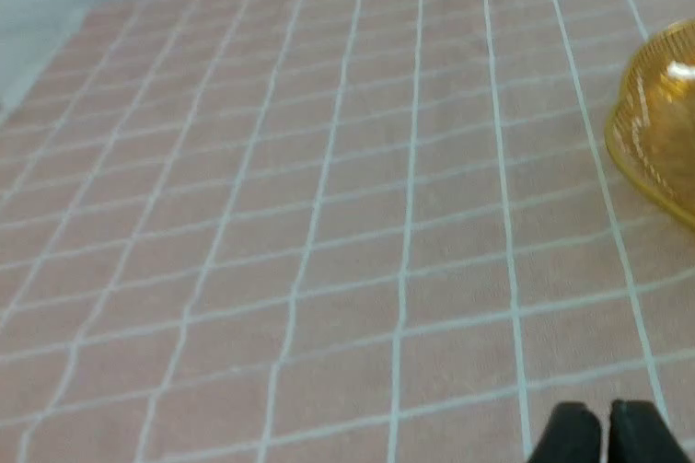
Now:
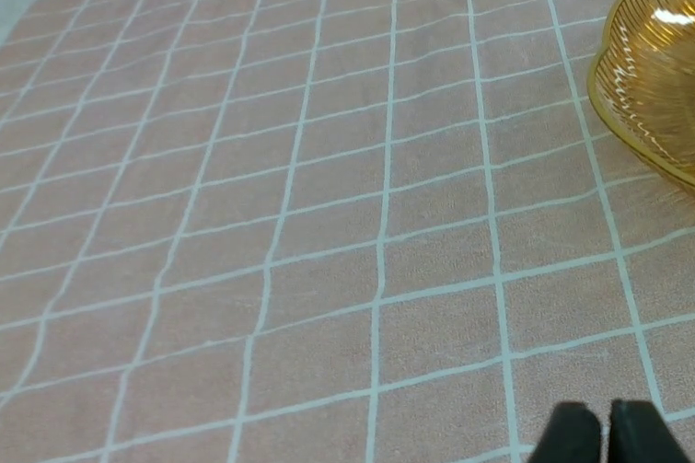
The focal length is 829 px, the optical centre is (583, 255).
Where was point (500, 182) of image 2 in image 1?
[518, 221]
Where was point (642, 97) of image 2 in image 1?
[656, 144]
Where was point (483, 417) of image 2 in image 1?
[500, 443]
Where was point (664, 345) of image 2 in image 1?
[674, 378]
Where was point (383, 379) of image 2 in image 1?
[403, 406]
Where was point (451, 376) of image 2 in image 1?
[469, 403]
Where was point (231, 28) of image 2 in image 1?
[260, 69]
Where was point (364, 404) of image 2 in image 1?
[384, 429]
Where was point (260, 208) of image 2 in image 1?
[286, 240]
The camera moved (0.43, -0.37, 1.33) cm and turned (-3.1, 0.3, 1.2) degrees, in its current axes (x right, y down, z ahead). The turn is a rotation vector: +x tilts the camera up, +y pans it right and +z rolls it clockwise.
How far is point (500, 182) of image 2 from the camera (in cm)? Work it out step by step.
Same point in image 1: (518, 221)
Lens distortion: small
Without the rotation = (518, 221) rotated by (3.1, -0.3, -1.2) degrees = (512, 177)
Shift in x = 512 - 500 = 12 px
Pixels from centre = 512 - 583 = -71 px
Depth = (focal length * move right - pixels from centre * move ahead) / shift = (829 * 0.43 - (-71) * 1.33) / 12 = (356.47 - (-94.43)) / 12 = 450.9 / 12 = 37.6 cm
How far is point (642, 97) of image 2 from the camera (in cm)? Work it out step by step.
Same point in image 1: (656, 144)
Lens distortion: small
Without the rotation = (656, 144) rotated by (3.1, -0.3, -1.2) degrees = (649, 97)
Shift in x = 649 - 642 = 7 px, too small to triangulate
Depth by eye: about 37.5 cm
